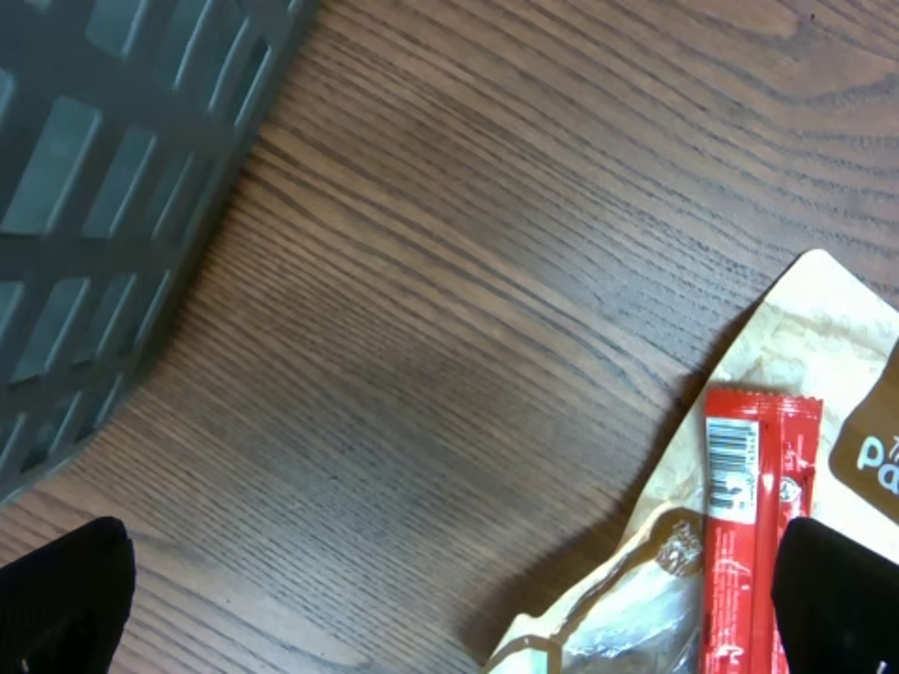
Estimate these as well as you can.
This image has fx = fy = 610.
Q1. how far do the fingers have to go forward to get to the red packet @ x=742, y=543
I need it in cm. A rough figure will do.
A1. Around 8 cm.

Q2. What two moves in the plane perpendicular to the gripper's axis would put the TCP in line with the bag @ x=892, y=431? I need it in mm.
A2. Right by 150 mm / down by 43 mm.

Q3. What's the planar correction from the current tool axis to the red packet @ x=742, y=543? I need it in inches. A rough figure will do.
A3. Right by 4 in / down by 3 in.

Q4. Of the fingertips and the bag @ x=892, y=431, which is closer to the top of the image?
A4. The bag @ x=892, y=431.

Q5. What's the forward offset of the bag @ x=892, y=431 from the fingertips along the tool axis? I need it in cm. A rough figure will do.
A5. Around 10 cm.

